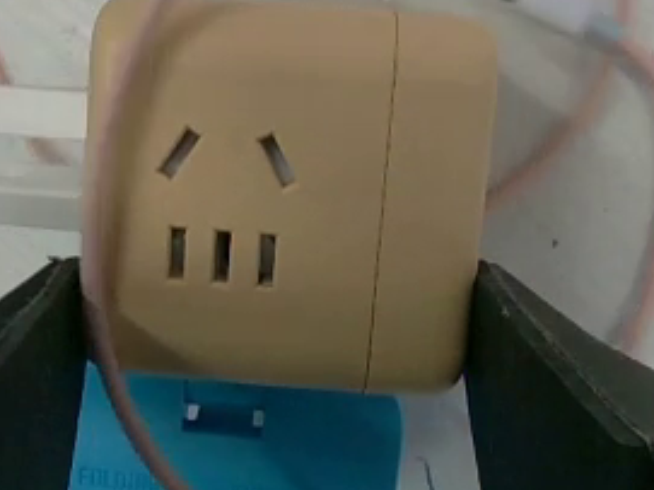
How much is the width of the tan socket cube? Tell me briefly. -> The tan socket cube: about 4.8 centimeters.
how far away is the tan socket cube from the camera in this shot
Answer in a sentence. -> It's about 12.6 centimeters away.
